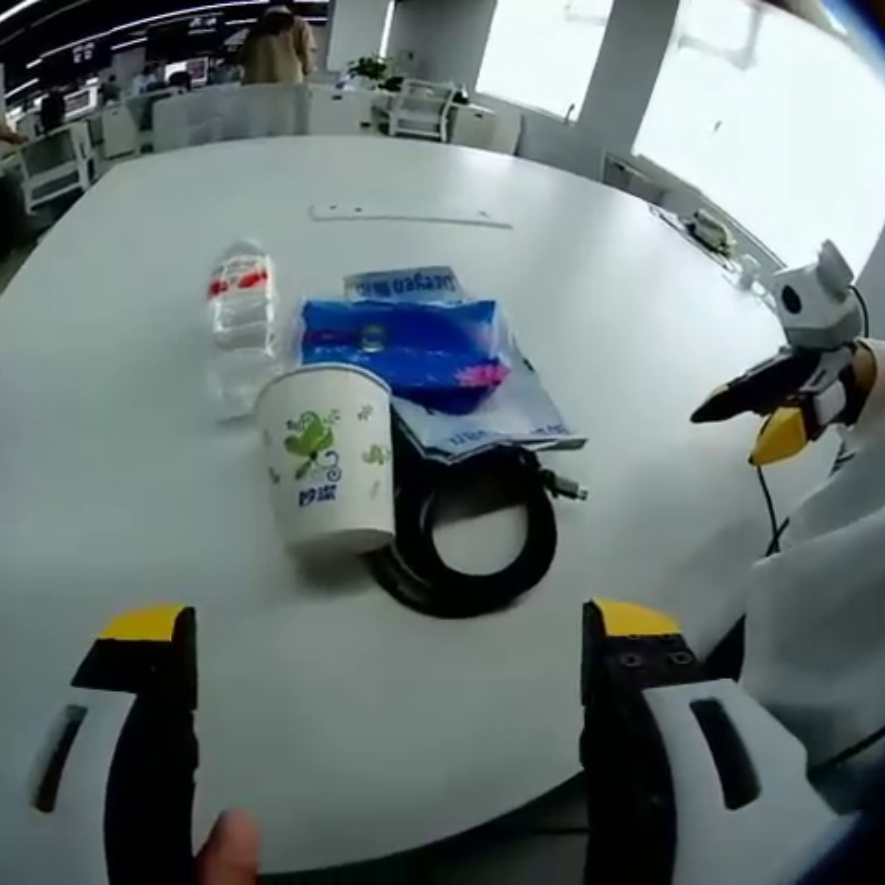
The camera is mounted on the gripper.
how long the blue plastic packet at (x=437, y=349) in real life
Give it in millimetres. Answer in JSON.
Answer: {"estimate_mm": 129}
If I drew a straight line from the paper cup at (x=323, y=413) to the blue plastic packet at (x=437, y=349), how long would it be? Give it in millimetres. Answer in JSON.
Answer: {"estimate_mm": 110}
